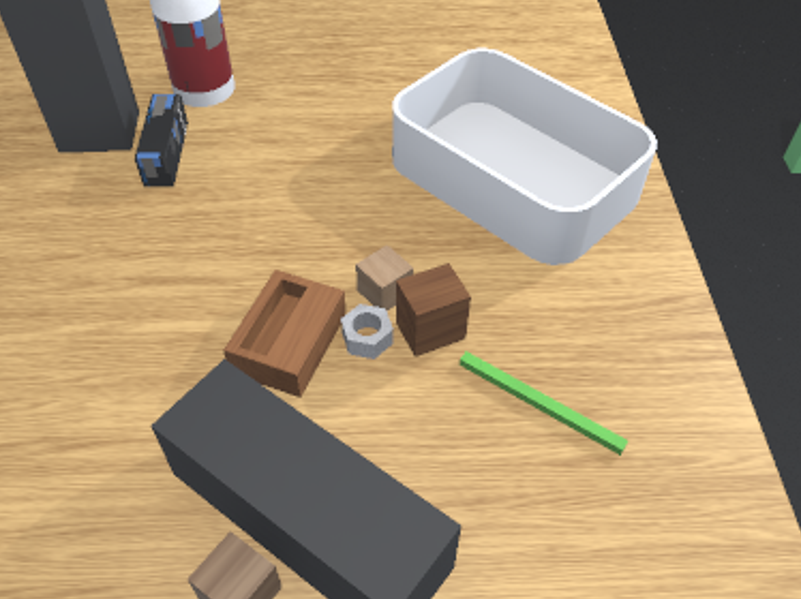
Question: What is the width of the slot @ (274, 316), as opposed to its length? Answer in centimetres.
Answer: 2.0 cm

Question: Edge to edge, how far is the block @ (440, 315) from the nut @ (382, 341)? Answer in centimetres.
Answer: 0.7 cm

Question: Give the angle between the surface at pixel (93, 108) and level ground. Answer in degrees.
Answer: 90 deg

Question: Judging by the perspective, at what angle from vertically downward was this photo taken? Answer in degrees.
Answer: 39 deg

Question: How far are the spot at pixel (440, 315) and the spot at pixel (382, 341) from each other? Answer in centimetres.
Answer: 4.5 cm

